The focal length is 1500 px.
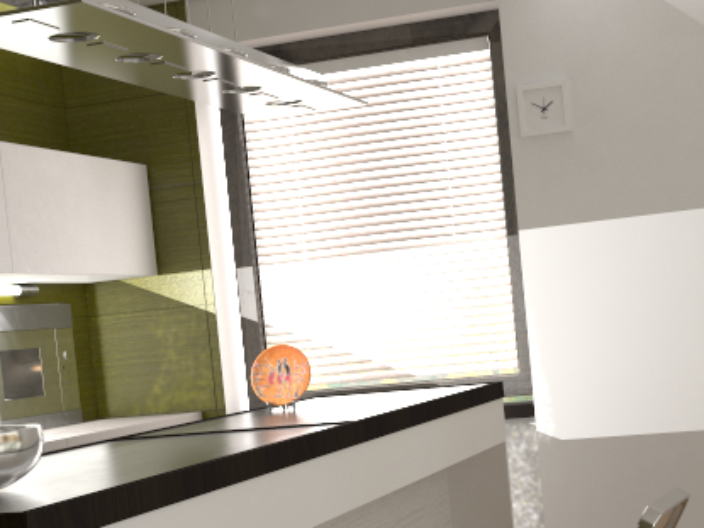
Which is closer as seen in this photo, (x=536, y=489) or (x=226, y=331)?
(x=536, y=489)

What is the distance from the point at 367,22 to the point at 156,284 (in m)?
1.30

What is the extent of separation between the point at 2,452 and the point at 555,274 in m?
3.22

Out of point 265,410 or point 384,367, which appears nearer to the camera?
point 265,410

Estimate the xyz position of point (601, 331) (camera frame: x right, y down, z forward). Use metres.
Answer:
(0.88, 0.24, 5.29)

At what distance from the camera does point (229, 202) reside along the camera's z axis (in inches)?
238

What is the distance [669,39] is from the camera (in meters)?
5.23

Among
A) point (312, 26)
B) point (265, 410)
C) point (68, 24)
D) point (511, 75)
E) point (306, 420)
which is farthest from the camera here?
point (312, 26)

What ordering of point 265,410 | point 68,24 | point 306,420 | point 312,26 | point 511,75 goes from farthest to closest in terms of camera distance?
1. point 312,26
2. point 511,75
3. point 265,410
4. point 306,420
5. point 68,24

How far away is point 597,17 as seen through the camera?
17.4 feet

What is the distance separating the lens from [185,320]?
593 centimetres

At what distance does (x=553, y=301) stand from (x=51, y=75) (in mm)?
2191

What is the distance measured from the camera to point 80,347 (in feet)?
19.6

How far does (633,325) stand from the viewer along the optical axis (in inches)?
207

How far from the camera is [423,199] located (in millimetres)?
5820

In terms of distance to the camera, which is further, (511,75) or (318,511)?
(511,75)

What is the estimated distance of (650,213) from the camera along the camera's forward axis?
524 cm

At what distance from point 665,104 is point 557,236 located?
0.58 metres

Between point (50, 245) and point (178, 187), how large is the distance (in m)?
0.86

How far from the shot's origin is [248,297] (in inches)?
237

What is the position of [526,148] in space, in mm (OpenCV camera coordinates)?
(621, -406, 5387)

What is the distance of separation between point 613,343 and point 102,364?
2069 mm

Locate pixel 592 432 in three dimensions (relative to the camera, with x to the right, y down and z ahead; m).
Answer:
(0.86, 0.60, 5.30)
